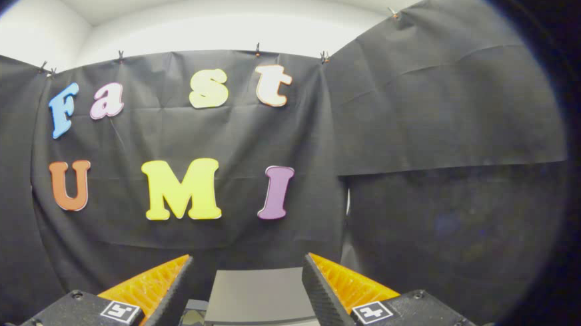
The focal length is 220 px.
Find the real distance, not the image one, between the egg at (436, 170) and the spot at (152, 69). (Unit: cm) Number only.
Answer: egg not found
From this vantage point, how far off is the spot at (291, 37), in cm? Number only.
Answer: 76.2
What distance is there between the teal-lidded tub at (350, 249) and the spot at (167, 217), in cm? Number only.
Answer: not in this picture
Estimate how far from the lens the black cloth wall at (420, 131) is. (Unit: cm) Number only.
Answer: 54.2
